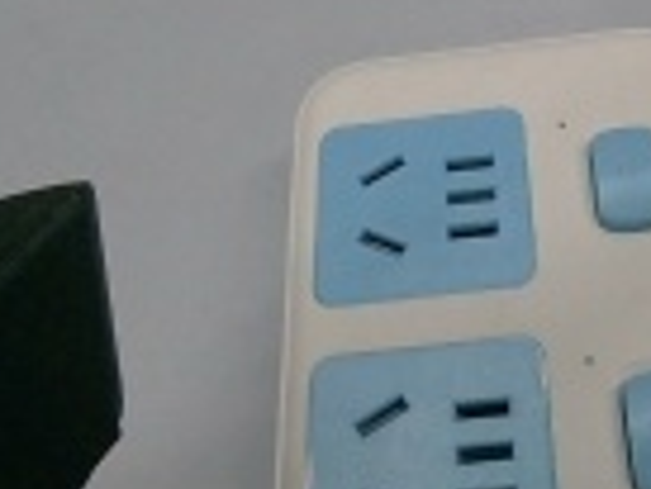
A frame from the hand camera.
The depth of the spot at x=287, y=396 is 15.5 centimeters.
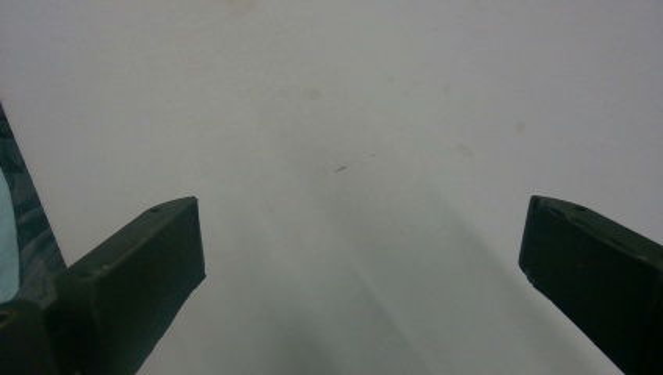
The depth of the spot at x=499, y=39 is 23.2 centimeters.
